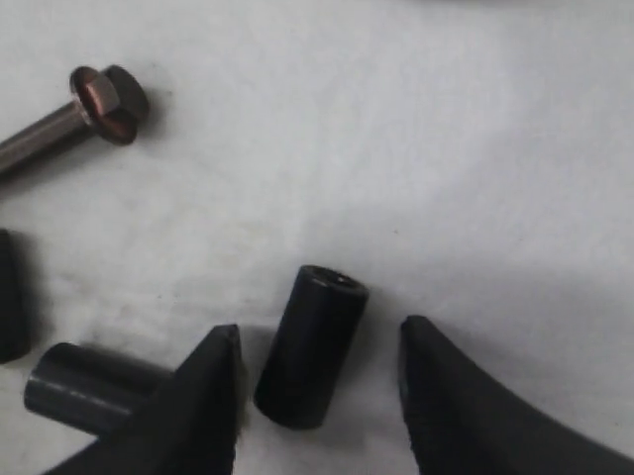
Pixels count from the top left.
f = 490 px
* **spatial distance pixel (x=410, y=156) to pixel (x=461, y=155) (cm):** 1.2
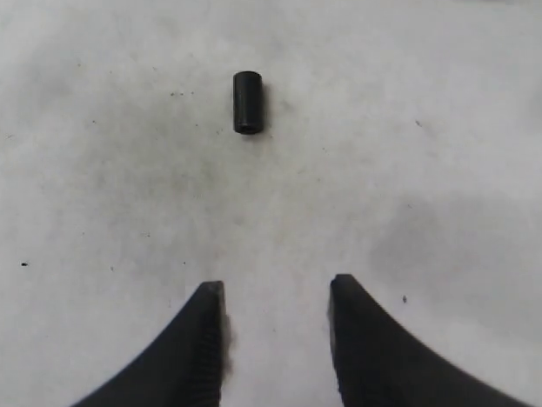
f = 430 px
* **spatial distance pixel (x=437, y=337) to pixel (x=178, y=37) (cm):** 23.7
